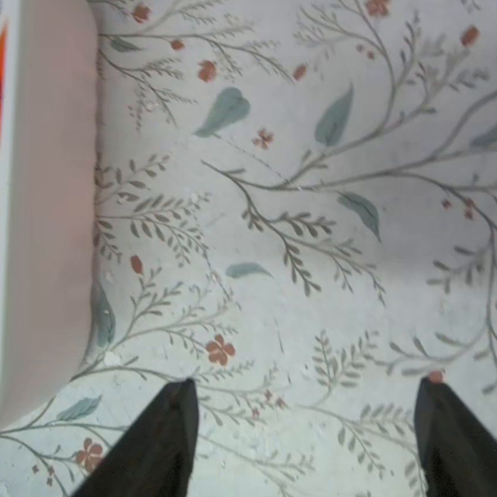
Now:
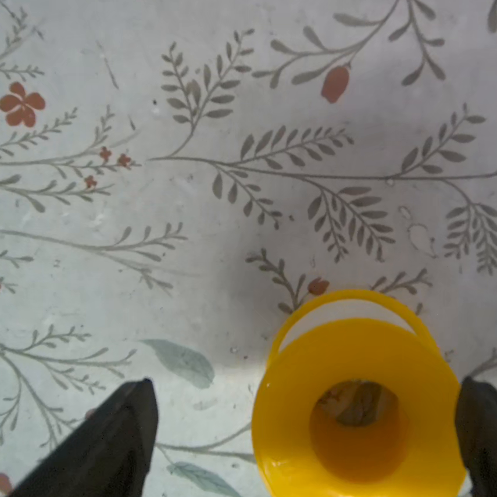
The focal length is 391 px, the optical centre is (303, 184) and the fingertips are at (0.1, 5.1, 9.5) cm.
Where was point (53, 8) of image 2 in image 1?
[250, 292]
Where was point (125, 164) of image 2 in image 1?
[280, 405]
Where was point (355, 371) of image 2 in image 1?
out of view
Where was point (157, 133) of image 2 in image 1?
[304, 389]
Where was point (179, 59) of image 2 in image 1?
[326, 341]
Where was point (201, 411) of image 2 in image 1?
out of view
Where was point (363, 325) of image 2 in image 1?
out of view
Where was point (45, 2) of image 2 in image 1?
[246, 287]
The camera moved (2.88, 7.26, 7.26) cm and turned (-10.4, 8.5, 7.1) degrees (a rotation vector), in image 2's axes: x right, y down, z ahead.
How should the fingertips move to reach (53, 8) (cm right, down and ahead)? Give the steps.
Same point in image 1: (250, 292)
Lens distortion: small, but non-square pixels can throw off triangulation
Depth: about 12.6 cm
Right of the camera: about -8.1 cm
Down from the camera: about -5.3 cm
Offset = (right, down, depth) - fingertips = (-8.1, -5.3, 12.6) - (0.1, 5.1, 9.5) = (-8.2, -10.4, 3.1) cm
Would closing now pinch that exact spot? no
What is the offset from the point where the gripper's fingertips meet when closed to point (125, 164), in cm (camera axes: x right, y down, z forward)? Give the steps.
Same point in image 1: (280, 405)
Lens distortion: small, but non-square pixels can throw off triangulation
Depth: about 12.8 cm
Right of the camera = (x - centre x) * depth / focal length = (125 - 303) * 12.8 / 391 = -5.8 cm
Down from the camera = (y - centre y) * depth / focal length = (164 - 184) * 12.8 / 391 = -0.7 cm
Offset = (right, down, depth) - fingertips = (-5.8, -0.7, 12.8) - (0.1, 5.1, 9.5) = (-5.9, -5.8, 3.3) cm
Would closing now pinch that exact spot? no
